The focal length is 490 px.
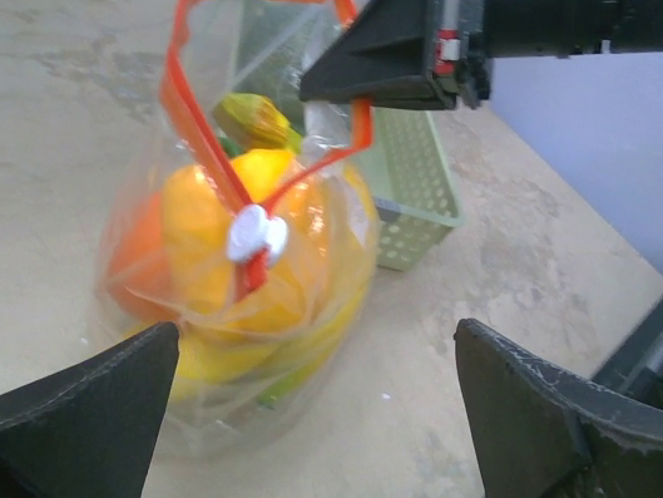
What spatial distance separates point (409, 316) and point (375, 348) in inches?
2.13

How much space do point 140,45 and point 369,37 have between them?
372 millimetres

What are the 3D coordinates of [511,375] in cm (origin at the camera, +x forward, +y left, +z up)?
(10.4, -3.9, -2.7)

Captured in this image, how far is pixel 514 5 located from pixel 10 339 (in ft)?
1.069

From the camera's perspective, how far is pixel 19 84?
16.55 inches

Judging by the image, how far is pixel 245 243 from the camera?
0.603ft

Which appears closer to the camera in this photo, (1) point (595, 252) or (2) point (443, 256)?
(2) point (443, 256)

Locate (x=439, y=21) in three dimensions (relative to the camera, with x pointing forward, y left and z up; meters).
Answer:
(0.217, -0.049, 0.102)

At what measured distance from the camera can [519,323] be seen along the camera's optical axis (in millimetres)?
485

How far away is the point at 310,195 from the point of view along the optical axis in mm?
218

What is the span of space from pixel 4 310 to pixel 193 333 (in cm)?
17.0

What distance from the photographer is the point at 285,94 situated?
0.292 metres

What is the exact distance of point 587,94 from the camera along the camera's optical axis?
725 mm

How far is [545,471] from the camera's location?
0.085 m

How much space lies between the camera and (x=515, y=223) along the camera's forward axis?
1.981 ft

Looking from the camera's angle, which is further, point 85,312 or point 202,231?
point 85,312

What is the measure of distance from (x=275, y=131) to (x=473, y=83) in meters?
0.108

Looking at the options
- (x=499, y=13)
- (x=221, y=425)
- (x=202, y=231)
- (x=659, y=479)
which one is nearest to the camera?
(x=659, y=479)

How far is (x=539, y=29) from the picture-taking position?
0.217 m

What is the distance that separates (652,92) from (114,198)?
2.299 ft

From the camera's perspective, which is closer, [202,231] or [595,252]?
[202,231]

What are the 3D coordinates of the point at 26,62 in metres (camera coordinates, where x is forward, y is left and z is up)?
(0.442, 0.276, 0.169)

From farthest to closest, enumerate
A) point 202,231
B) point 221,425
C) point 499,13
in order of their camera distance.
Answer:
point 221,425 > point 499,13 > point 202,231
